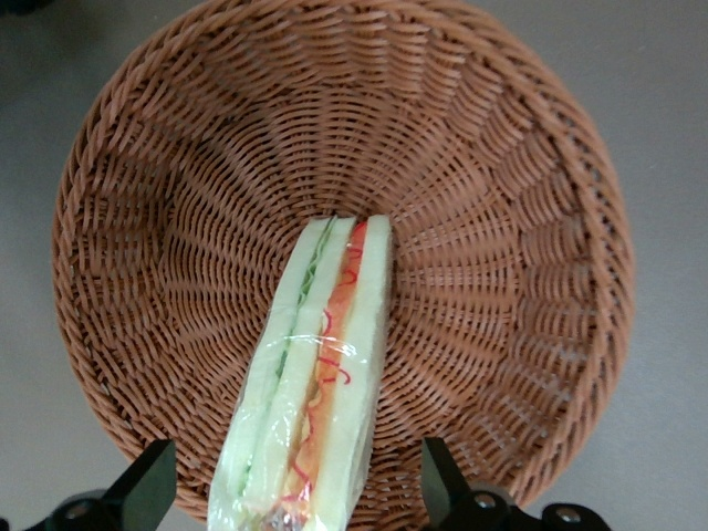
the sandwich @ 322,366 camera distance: 0.17 meters
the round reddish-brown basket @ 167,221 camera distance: 0.26 meters
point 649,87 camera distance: 0.22 meters
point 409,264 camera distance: 0.25 meters
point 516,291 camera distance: 0.24 meters
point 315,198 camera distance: 0.25 meters
